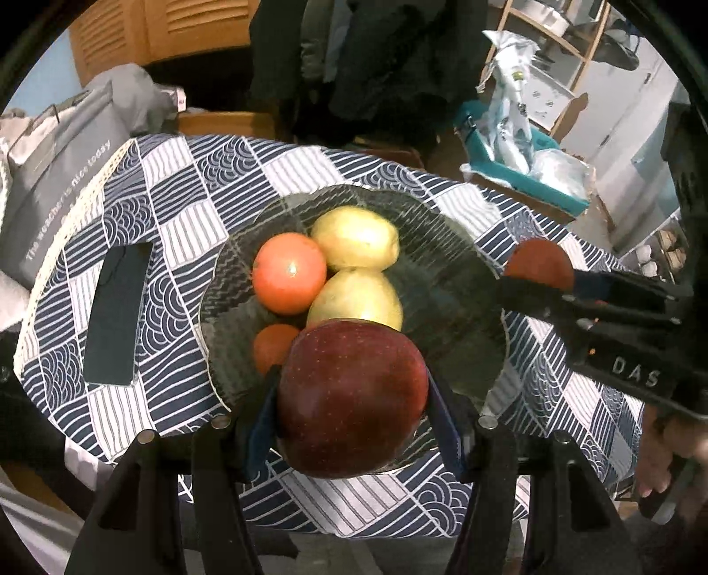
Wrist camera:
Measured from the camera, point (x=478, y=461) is 6.1 centimeters away.
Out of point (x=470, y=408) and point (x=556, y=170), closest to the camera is point (x=470, y=408).
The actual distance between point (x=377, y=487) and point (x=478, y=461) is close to 15.0 centimeters.
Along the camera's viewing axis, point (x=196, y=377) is 19.6 centimeters out.
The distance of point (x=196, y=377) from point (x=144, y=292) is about 11.0 centimeters.
